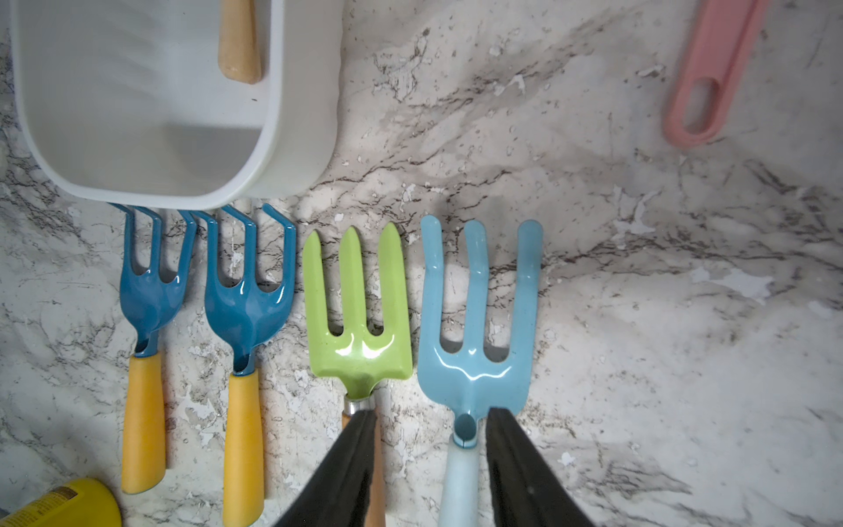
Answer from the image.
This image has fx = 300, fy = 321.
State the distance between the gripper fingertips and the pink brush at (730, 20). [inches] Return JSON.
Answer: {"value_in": 8.0}
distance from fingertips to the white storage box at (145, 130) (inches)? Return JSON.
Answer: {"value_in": 10.1}
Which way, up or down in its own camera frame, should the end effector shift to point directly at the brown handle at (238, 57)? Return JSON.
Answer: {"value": "up"}
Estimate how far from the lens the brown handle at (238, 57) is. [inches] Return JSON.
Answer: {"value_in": 6.7}
